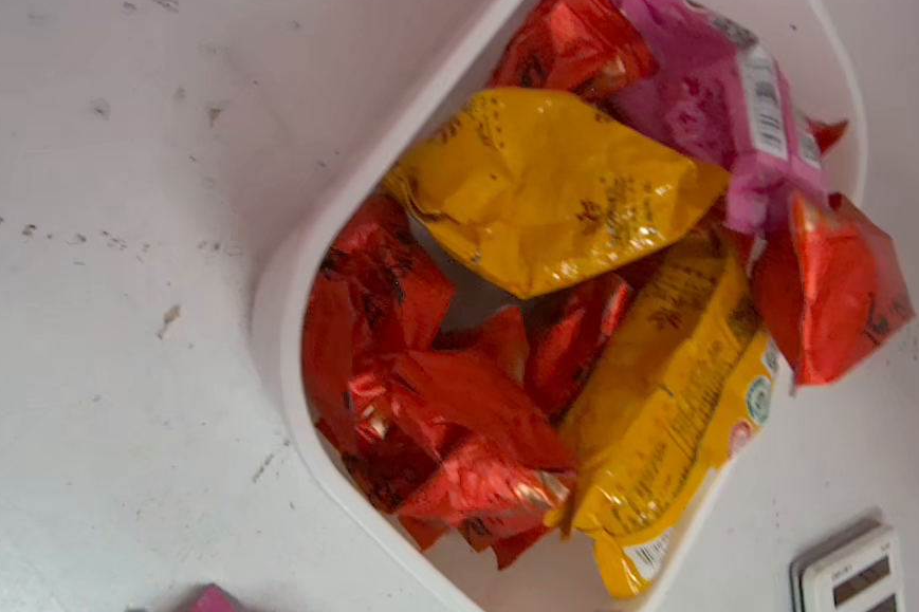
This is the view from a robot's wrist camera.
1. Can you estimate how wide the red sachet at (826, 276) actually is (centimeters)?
4.6
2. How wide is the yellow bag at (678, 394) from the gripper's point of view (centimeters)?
4.8
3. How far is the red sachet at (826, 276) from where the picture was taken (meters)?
0.208
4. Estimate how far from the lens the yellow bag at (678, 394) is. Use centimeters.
21.5
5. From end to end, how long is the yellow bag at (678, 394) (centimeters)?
9.0
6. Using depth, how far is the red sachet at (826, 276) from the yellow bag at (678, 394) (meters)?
0.053
